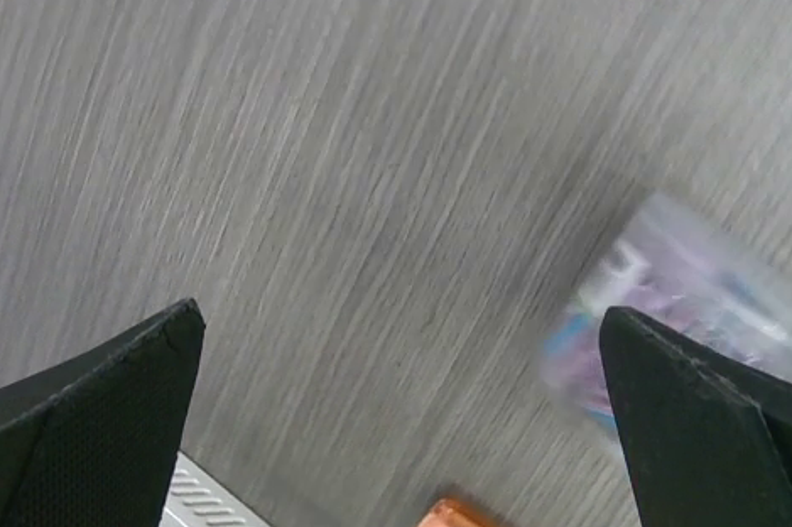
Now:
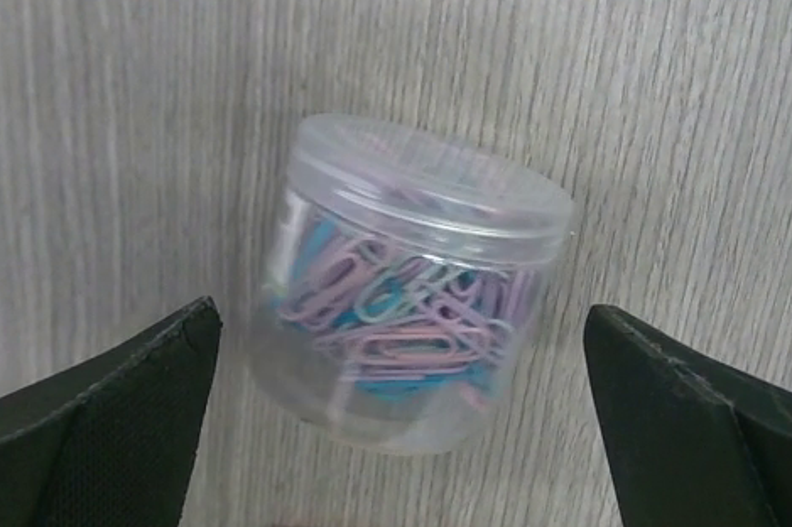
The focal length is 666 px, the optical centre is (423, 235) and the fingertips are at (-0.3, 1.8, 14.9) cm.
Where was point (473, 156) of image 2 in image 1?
[763, 266]
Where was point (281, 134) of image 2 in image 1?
[607, 189]
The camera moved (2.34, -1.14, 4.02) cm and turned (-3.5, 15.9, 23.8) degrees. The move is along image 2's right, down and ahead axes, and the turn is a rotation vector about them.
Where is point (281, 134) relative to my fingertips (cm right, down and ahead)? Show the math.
Match in image 1: (607, 189)
Lens distortion: small
Without the rotation = (607, 189) rotated by (3.5, -15.9, -23.8) degrees = (382, 119)
Parallax in x = 382 − 281 = 101 px
Pixels from centre = 382 − 423 = -41 px
Depth = (focal length × move right − pixels from centre × move ahead) ÷ parallax = (666 × 2.34 − (-41) × 4.02) ÷ 101 = (1558.44 − (-164.82)) ÷ 101 = 1723.26 ÷ 101 = 17.1 cm
Right of the camera = (x − centre x) × depth ÷ focal length = (281 − 423) × 17.1 ÷ 666 = -3.6 cm
Down from the camera = (y − centre y) × depth ÷ focal length = (134 − 235) × 17.1 ÷ 666 = -2.6 cm
From the fingertips = (right, down, depth) − fingertips = (-3.6, -2.6, 17.1) − (-0.3, 1.8, 14.9) = (-3.3, -4.4, 2.2) cm
Between the fingers? no
